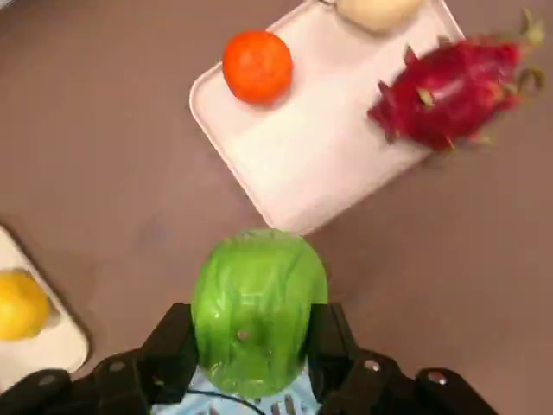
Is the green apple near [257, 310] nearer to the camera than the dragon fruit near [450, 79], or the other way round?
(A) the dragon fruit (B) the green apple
B
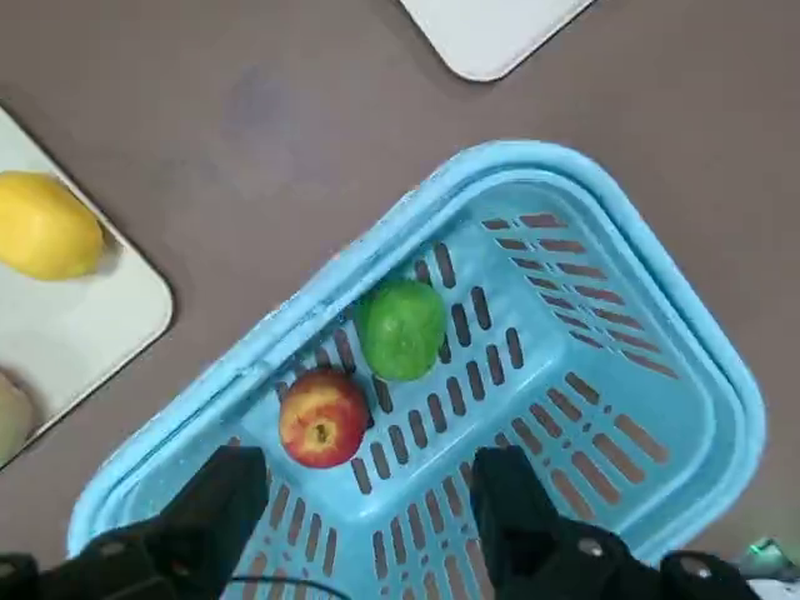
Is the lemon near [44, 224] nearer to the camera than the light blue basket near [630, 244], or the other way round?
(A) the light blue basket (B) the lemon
A
